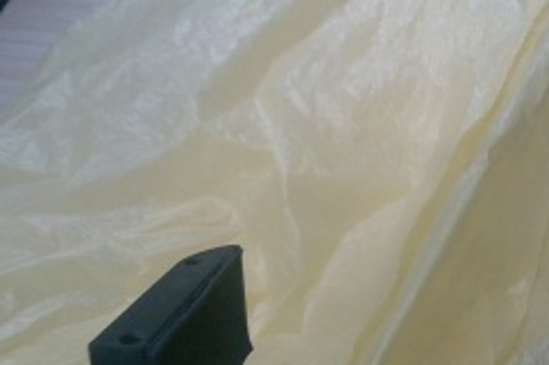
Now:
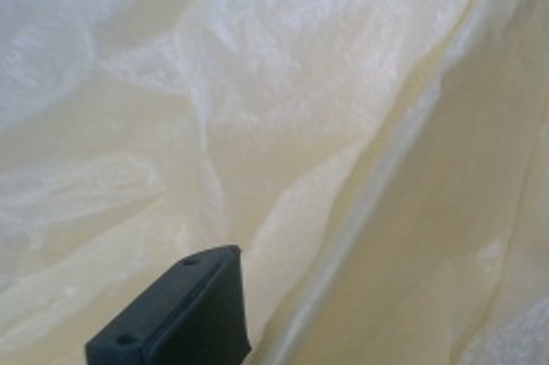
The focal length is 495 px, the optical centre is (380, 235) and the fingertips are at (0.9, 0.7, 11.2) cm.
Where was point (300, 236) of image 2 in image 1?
[361, 271]
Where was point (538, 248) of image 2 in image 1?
out of view
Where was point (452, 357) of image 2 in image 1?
out of view
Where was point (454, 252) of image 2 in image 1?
[490, 288]
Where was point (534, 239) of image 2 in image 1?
out of view
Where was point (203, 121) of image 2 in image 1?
[284, 173]
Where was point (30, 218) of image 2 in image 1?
[139, 249]
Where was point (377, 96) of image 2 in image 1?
[423, 155]
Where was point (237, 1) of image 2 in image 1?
[306, 72]
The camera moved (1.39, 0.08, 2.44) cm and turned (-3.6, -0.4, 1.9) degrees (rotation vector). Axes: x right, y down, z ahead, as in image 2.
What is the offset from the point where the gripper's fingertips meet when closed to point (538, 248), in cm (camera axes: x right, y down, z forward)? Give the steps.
Same point in image 1: out of view, so can't triangulate
Depth by eye: about 11.4 cm
Right of the camera = (x - centre x) * depth / focal length = (538 - 380) * 11.4 / 495 = 3.6 cm
Down from the camera = (y - centre y) * depth / focal length = (248 - 235) * 11.4 / 495 = 0.3 cm
Offset = (right, down, depth) - fingertips = (3.6, 0.3, 11.4) - (0.9, 0.7, 11.2) = (2.7, -0.4, 0.2) cm
Between the fingers? maybe
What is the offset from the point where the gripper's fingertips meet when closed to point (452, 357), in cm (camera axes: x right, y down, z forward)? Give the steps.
Same point in image 1: out of view, so can't triangulate
Depth by eye: about 10.0 cm
Right of the camera = (x - centre x) * depth / focal length = (452 - 380) * 10.0 / 495 = 1.5 cm
Down from the camera = (y - centre y) * depth / focal length = (357 - 235) * 10.0 / 495 = 2.5 cm
Offset = (right, down, depth) - fingertips = (1.5, 2.5, 10.0) - (0.9, 0.7, 11.2) = (0.6, 1.8, -1.2) cm
Between the fingers? maybe
